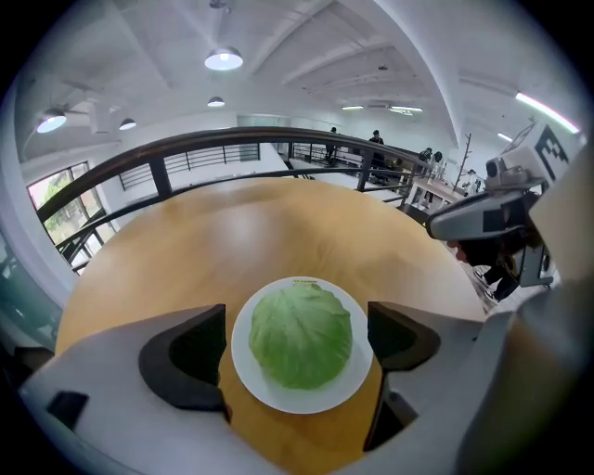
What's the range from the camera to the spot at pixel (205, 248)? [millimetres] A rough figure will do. 238 mm
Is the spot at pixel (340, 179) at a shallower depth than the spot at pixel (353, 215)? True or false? false
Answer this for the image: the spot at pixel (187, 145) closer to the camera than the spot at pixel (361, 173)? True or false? true
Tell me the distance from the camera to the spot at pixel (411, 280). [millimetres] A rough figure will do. 198 mm
